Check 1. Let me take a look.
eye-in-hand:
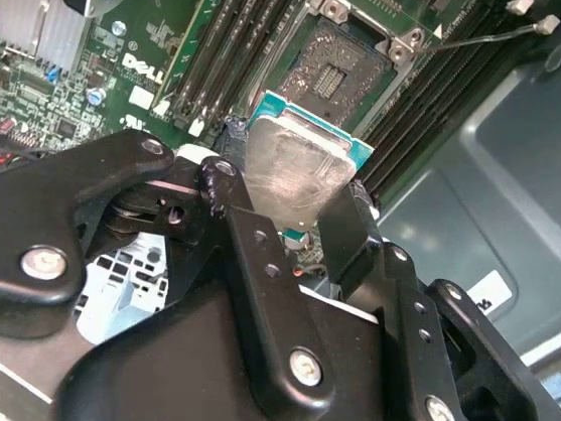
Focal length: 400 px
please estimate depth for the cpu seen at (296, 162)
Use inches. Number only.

5.7

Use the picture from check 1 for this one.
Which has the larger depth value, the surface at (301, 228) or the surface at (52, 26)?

surface at (52, 26)

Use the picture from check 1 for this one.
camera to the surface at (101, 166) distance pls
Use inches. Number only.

3.4

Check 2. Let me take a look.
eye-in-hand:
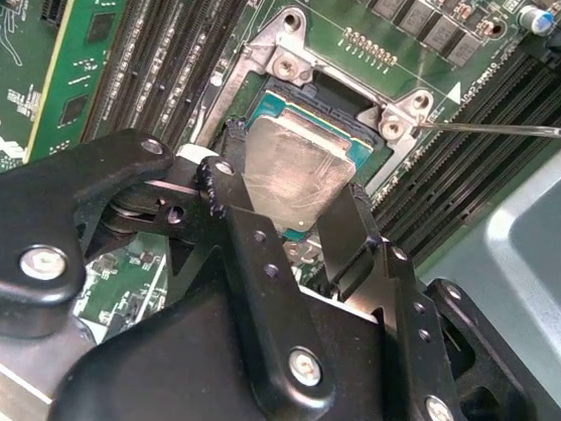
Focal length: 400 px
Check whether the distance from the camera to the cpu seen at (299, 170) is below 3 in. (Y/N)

N

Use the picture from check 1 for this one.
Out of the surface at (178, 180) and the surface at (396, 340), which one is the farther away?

surface at (178, 180)

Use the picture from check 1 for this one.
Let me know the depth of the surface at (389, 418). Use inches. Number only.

2.8

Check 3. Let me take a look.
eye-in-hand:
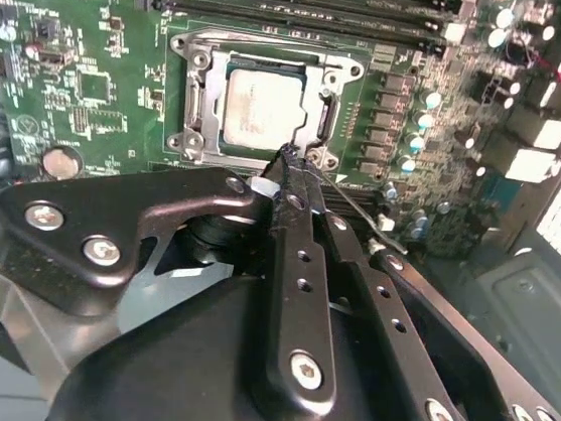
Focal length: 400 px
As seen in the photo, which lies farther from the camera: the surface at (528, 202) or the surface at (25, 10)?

surface at (528, 202)

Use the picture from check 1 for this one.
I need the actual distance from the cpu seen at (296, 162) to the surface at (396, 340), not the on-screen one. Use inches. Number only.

3.0

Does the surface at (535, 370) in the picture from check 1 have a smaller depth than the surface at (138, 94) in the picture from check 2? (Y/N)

N

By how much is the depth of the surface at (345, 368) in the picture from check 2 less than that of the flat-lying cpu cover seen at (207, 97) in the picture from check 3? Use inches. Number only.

5.3

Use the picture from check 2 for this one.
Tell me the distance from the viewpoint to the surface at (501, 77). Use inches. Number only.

5.7

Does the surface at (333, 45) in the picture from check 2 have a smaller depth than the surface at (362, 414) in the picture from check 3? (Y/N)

N

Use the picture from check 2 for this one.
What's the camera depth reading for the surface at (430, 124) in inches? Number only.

5.8

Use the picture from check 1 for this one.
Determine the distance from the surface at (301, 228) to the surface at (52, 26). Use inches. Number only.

7.0

